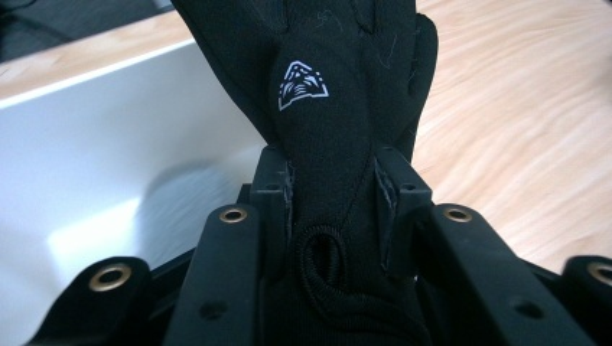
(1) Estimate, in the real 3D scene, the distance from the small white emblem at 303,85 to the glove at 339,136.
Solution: 0.021 meters
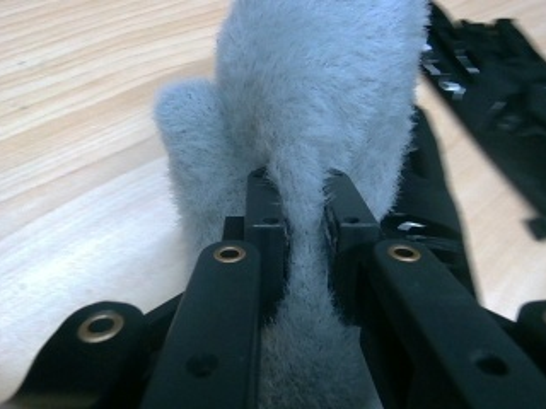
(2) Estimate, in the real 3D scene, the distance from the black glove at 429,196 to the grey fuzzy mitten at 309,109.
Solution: 0.114 meters
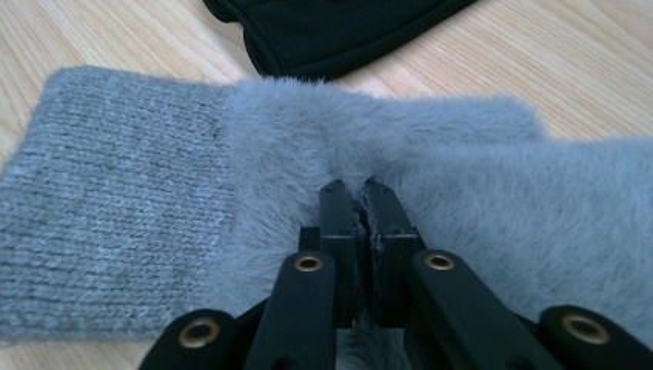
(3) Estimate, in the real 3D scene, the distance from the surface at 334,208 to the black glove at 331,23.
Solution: 0.093 meters
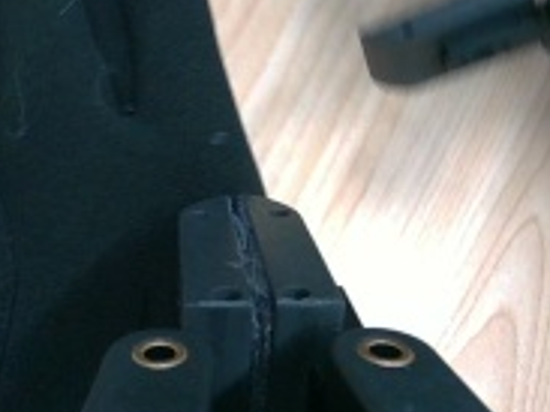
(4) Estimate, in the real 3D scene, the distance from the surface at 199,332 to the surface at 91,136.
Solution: 0.099 meters
